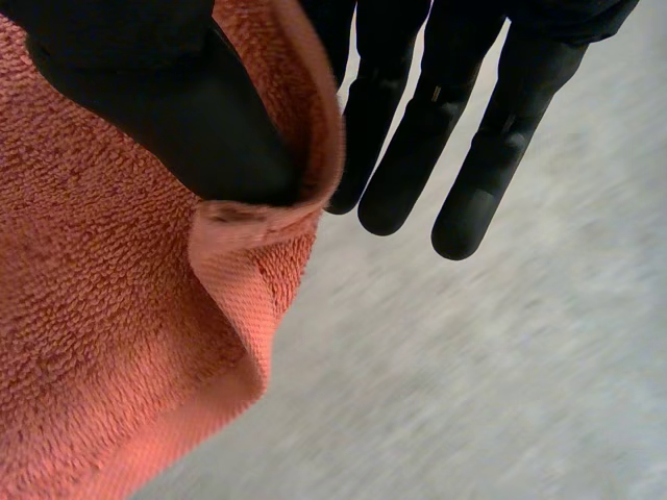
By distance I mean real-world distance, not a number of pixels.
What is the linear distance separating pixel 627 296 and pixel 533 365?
0.248m

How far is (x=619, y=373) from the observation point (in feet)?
2.458

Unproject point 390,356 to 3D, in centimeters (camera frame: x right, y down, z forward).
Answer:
(8.9, 16.3, 60.9)

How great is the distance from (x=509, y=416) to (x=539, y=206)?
13.98 inches

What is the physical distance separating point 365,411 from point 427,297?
7.61 inches

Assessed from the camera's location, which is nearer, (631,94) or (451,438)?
(451,438)

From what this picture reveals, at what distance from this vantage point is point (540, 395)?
693 millimetres

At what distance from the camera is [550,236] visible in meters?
0.706

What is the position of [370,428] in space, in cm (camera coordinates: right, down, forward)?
(5.9, 26.6, 59.7)

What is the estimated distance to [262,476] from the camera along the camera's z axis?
549 mm

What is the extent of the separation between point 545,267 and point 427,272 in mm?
233

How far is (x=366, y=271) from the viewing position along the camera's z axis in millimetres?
598

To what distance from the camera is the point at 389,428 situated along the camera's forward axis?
60.6 centimetres

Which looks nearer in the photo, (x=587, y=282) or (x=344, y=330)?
(x=344, y=330)

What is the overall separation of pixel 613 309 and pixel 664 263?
0.528ft

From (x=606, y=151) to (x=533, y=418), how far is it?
1.634 ft

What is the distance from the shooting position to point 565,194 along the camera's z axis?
2.356 feet

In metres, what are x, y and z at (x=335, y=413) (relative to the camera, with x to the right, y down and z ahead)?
(0.007, 0.236, 0.581)

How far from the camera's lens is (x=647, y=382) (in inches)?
30.35

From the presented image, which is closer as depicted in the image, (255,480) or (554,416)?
(255,480)

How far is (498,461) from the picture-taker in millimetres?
665
